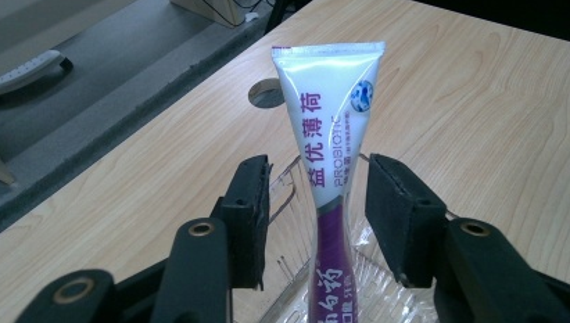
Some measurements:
The spot at pixel (133, 153) is how far from the camera in metres?

0.318

What's the depth to the spot at pixel (326, 133) in metres?

0.099

What's the distance from my viewpoint to the spot at pixel (39, 21) in metres?

0.971

What's the length of the vector from the spot at pixel (217, 243) to the spot at pixel (365, 312) in metres?

0.178

